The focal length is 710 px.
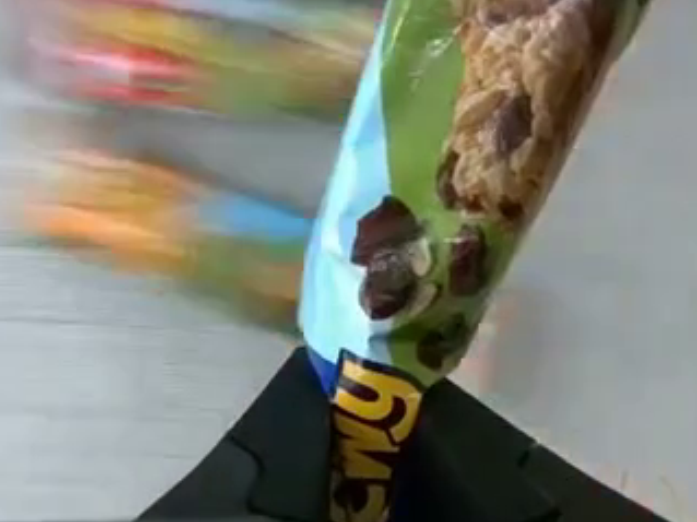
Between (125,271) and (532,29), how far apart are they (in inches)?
6.78

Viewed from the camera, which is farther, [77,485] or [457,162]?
[77,485]

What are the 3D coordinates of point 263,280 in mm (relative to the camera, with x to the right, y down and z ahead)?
(-24, 6, 200)

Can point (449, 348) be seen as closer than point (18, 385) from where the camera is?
Yes

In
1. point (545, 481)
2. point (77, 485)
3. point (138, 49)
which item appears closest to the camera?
point (545, 481)

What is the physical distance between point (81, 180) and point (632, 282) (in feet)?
0.542

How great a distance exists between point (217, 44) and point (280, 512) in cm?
16.4

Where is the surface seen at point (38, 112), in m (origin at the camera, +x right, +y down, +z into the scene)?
(-0.095, -0.045, 0.211)

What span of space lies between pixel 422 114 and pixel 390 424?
3.5 cm

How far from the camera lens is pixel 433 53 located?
0.076 metres

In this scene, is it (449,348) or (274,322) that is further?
(274,322)

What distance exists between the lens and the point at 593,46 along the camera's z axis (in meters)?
0.072

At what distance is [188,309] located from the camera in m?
0.219

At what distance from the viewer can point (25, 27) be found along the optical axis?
0.206 m

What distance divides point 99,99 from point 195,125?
1.19 inches

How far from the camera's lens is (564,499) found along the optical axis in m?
0.064

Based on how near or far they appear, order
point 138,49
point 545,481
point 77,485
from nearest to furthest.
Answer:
point 545,481 < point 138,49 < point 77,485

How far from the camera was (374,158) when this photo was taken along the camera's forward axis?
0.259 feet

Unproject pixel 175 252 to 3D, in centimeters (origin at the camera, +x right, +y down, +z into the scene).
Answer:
(-5.0, -0.2, 20.1)

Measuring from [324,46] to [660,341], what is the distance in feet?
0.424

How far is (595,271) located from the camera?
20.9 centimetres

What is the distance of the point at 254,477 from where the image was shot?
66mm

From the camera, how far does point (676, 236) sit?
206mm
